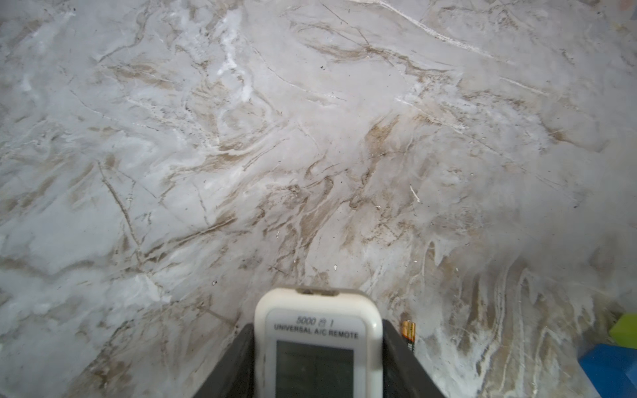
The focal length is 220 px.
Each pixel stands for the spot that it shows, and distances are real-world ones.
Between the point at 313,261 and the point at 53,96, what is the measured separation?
0.307 m

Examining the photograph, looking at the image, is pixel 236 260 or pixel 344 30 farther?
pixel 344 30

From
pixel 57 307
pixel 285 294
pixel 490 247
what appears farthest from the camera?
pixel 490 247

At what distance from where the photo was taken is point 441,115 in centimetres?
27.1

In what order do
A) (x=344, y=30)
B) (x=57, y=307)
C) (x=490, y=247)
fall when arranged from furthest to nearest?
(x=344, y=30) > (x=490, y=247) > (x=57, y=307)

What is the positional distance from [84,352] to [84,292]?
0.042 m

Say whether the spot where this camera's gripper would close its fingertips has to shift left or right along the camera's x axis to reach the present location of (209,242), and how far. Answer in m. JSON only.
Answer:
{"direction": "left", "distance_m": 0.092}

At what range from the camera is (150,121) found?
0.229 meters

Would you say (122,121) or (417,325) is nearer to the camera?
(417,325)

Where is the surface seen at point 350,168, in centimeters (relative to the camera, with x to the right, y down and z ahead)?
(3.8, -3.9, 23.5)

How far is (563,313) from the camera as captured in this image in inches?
8.16

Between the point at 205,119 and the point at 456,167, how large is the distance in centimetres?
27.7

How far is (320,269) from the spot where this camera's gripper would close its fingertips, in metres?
0.105

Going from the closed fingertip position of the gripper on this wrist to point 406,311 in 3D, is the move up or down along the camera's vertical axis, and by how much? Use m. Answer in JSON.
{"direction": "down", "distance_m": 0.032}

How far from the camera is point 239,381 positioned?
74 millimetres

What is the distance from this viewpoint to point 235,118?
0.791 ft

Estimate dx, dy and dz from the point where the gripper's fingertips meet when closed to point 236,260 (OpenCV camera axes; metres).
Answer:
(-0.067, -0.009, 0.100)

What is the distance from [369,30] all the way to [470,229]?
27.5 centimetres

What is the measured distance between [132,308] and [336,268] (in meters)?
0.166

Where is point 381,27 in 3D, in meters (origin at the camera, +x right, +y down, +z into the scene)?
(0.094, -0.237, 0.312)

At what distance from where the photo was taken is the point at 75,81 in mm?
236

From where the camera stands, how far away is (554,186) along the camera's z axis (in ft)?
0.829

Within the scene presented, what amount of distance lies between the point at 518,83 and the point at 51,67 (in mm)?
559

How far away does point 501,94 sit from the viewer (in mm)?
293

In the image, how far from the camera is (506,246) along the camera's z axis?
0.223 m

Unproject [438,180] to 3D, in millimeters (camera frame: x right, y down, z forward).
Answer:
(133, -28, 240)

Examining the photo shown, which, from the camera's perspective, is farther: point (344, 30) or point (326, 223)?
point (344, 30)
